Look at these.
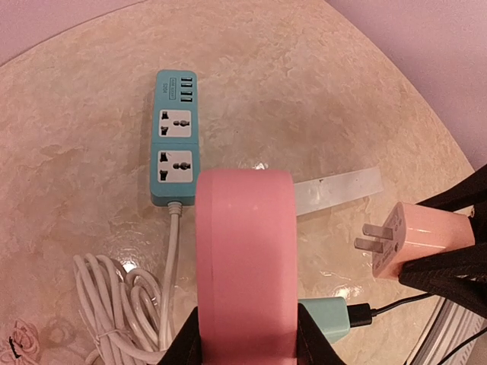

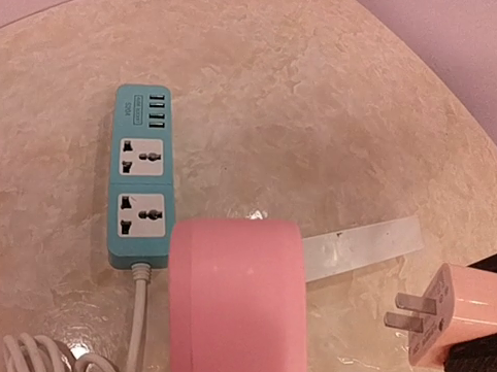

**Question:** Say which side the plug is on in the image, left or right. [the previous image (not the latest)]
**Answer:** right

